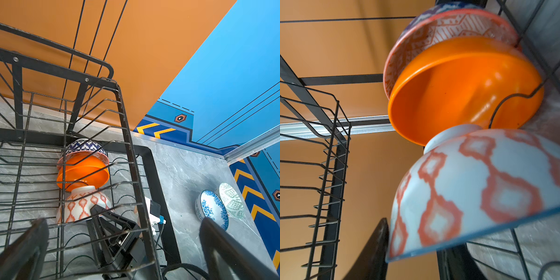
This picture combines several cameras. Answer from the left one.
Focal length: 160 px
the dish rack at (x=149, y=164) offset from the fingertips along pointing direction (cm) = 33.5
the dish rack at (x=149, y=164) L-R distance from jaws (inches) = 3.1 right
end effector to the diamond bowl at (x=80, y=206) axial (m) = 0.133
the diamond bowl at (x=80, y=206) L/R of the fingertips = left
